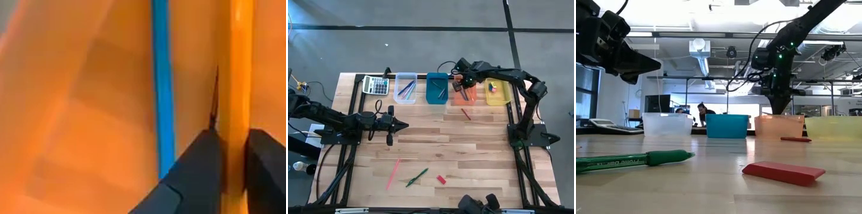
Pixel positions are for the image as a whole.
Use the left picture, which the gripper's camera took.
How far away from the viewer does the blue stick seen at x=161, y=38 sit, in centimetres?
About 16.8cm.
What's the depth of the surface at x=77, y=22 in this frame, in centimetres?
About 17.1cm.
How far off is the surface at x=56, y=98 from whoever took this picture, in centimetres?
About 17.7cm.
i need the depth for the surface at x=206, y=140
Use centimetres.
About 9.7cm.
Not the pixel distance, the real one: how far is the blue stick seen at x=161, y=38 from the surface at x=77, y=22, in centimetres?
About 3.5cm.
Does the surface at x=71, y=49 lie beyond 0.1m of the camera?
Yes.
